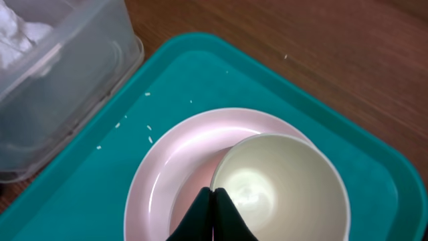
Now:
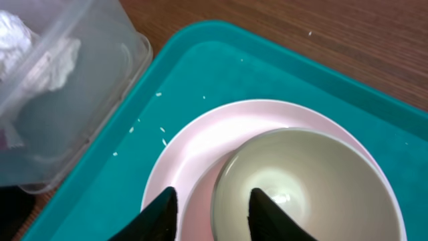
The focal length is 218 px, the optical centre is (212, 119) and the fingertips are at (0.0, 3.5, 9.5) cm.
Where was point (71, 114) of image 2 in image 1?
[58, 104]
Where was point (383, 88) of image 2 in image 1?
[338, 109]
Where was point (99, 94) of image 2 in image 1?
[89, 87]
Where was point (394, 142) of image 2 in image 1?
[344, 153]
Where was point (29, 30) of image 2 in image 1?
[13, 13]
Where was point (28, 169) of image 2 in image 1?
[1, 157]
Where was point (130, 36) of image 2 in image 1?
[126, 37]
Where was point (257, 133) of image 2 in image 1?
[243, 137]
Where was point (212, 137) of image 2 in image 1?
[197, 139]
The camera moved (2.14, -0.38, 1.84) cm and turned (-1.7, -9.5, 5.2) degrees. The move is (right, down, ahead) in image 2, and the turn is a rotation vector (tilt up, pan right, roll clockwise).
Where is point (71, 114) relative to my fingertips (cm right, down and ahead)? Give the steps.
Match in image 1: (58, 104)
Lens distortion: small
Corrected for the turn = (58, 104) rotated by (1.7, 9.5, -5.2) degrees = (106, 110)
Shift in x = 106 - 71 = 35 px
Pixels from centre = 106 - 212 = -106 px
Depth = (focal length * move right - pixels from centre * move ahead) / shift = (218 * 2.14 - (-106) * 1.84) / 35 = (466.52 - (-195.04)) / 35 = 661.56 / 35 = 18.9 cm
Right of the camera ≈ -12.4 cm
Down from the camera ≈ -0.4 cm
From the fingertips = (right, down, depth) - fingertips = (-12.4, -0.4, 18.9) - (0.0, 3.5, 9.5) = (-12.4, -3.9, 9.4) cm
If I closed now, would that point be between the fingertips? no
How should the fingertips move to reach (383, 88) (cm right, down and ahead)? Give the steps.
Match in image 1: (338, 109)
Lens distortion: small
Corrected for the turn = (338, 109) rotated by (1.7, 9.5, -5.2) degrees = (390, 86)
Shift in x = 390 - 383 = 7 px, too small to triangulate
Depth ≈ 19.3 cm
Right of the camera ≈ 15.4 cm
Down from the camera ≈ -2.8 cm
From the fingertips = (right, down, depth) - fingertips = (15.4, -2.8, 19.3) - (0.0, 3.5, 9.5) = (15.4, -6.3, 9.8) cm
If I closed now, would that point be between the fingertips? no
